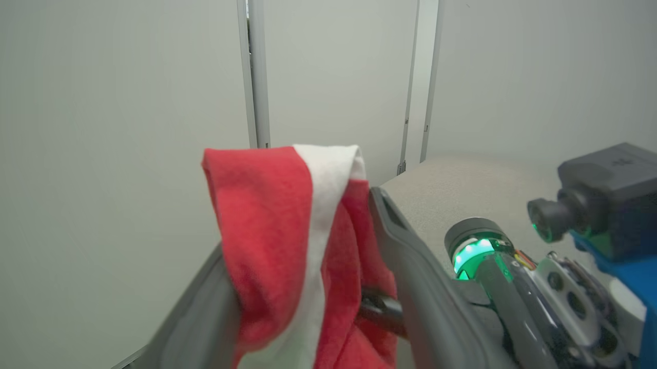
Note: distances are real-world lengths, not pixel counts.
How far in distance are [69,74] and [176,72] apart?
18.0 centimetres

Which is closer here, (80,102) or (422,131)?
(80,102)

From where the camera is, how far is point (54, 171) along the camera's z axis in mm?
409

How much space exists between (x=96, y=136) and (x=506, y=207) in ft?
3.112

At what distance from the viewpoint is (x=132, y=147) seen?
0.496 metres

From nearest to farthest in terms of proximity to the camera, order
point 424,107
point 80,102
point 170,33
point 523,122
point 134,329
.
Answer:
1. point 80,102
2. point 170,33
3. point 134,329
4. point 523,122
5. point 424,107

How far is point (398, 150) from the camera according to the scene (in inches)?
60.34

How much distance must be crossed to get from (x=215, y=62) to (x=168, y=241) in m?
0.443

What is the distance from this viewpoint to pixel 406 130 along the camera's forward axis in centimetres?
152.9

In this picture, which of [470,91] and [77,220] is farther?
[470,91]

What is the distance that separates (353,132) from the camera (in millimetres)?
1121

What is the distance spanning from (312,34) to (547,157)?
1.113m

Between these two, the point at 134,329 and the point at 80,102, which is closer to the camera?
the point at 80,102

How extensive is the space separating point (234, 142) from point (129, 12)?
0.337 meters

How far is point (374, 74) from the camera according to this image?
1139mm

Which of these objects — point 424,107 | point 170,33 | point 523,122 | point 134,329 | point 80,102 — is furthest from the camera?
point 424,107

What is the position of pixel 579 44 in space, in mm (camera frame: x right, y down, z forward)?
(963, -511, 906)

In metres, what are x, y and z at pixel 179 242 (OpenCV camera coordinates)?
(-0.371, 0.163, 0.616)

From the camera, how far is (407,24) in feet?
4.127

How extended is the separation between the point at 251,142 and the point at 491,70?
112.3 cm

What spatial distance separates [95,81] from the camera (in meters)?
0.427

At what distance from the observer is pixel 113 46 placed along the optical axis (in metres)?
0.435

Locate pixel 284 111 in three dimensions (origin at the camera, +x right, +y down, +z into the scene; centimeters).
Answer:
(-14.1, -20.6, 79.1)
